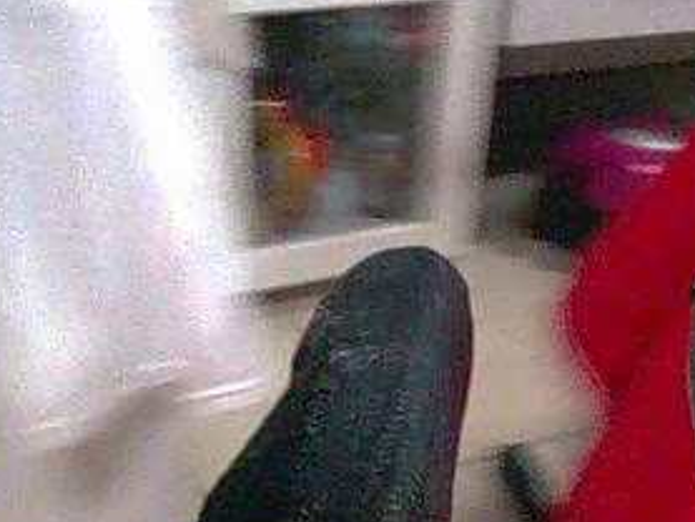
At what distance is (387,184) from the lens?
1193 mm

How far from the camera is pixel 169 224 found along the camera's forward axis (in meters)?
0.407

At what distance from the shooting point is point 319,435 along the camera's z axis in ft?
0.229

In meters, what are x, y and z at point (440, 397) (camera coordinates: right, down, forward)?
(0.007, 0.010, 0.075)

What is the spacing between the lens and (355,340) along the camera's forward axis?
79mm

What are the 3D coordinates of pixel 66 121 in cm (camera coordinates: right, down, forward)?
(-10.6, -5.3, 40.4)

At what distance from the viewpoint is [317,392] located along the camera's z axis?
0.242ft

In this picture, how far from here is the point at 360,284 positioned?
3.49 inches

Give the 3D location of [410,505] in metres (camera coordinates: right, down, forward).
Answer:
(0.004, 0.016, 0.065)

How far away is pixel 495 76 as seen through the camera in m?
1.153

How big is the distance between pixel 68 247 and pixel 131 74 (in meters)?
0.097

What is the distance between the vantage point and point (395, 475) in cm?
6.6

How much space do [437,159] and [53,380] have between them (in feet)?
2.407

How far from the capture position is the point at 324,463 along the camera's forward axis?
0.068 m
